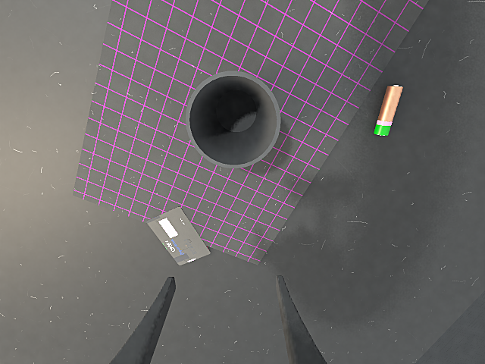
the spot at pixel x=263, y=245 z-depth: 32 cm.
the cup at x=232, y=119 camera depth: 25 cm.
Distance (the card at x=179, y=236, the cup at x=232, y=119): 18 cm.
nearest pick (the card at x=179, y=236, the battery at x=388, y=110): The battery.
